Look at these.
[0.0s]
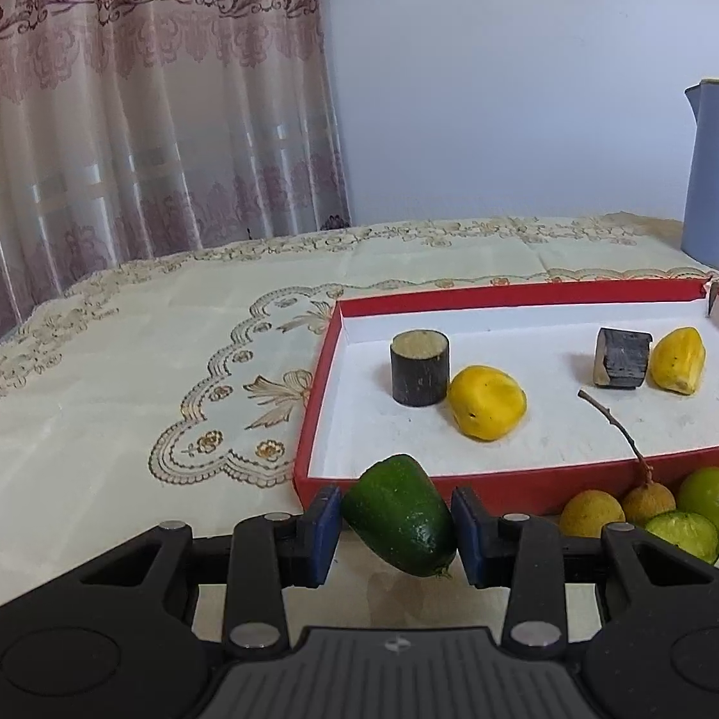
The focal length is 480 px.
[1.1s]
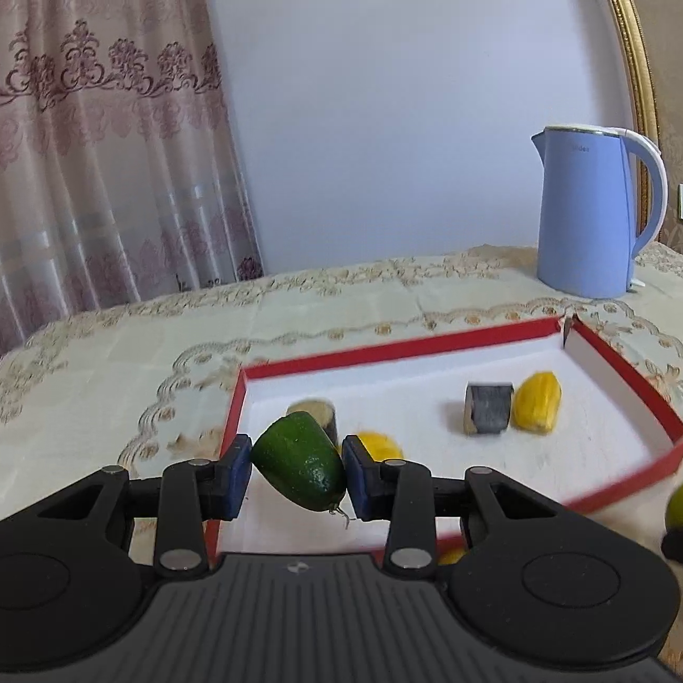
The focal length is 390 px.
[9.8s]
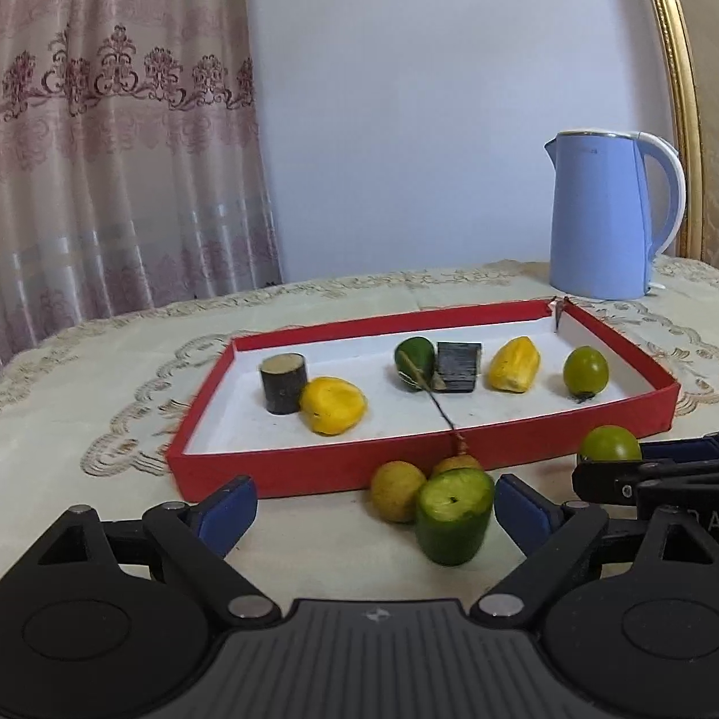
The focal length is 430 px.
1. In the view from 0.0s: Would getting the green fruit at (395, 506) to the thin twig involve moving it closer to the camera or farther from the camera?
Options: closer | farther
farther
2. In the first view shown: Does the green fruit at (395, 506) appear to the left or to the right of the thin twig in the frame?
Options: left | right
left
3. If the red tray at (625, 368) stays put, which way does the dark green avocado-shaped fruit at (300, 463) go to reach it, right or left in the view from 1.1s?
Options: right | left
right
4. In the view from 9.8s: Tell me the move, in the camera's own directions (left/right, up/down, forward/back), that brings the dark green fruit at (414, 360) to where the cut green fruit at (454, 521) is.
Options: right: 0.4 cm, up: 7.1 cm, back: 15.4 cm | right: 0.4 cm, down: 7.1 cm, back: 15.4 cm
right: 0.4 cm, down: 7.1 cm, back: 15.4 cm
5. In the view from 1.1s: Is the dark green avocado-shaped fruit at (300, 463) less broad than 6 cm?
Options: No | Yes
Yes
